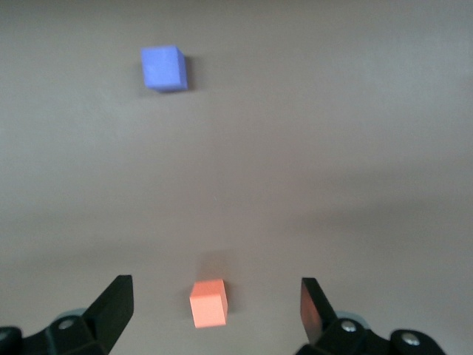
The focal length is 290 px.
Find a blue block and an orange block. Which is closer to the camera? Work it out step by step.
Blue block: pixel (165, 74), depth ≈ 47.2 cm
Orange block: pixel (209, 305), depth ≈ 55.1 cm
Comparison: 47.2 < 55.1
Answer: blue block
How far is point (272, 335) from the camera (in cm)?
62.5
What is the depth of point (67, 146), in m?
0.558
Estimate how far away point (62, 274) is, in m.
0.607
